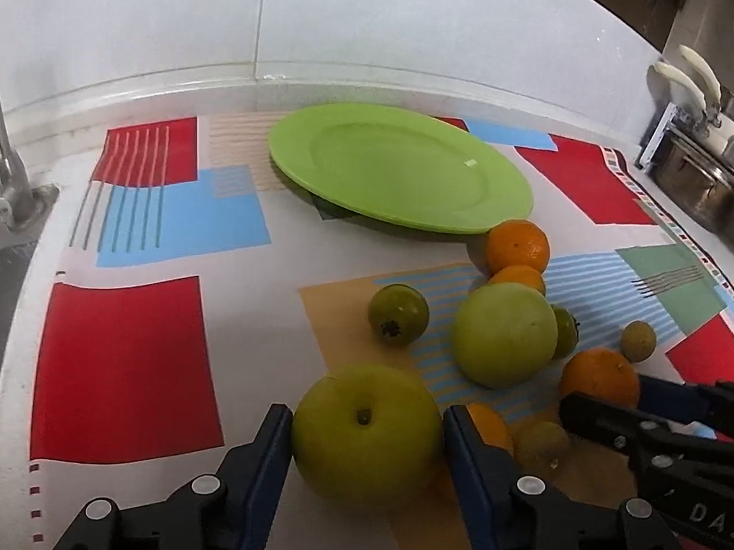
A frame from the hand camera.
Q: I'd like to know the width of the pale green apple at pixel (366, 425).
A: roughly 4.4 cm
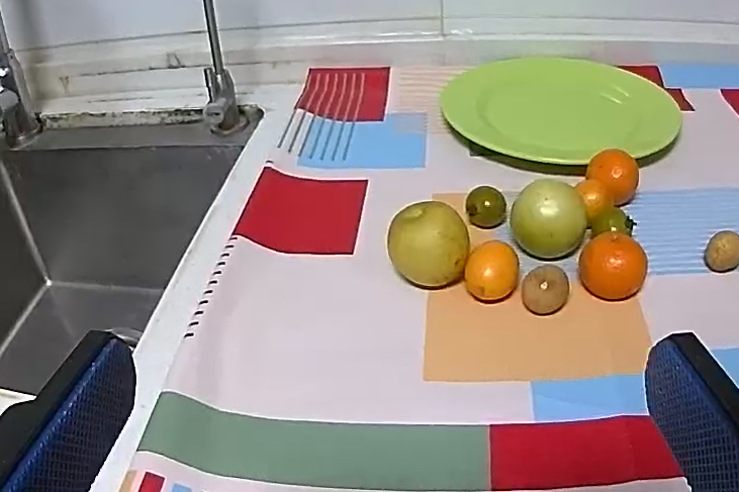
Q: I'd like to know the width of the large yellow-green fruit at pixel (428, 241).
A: roughly 4.8 cm
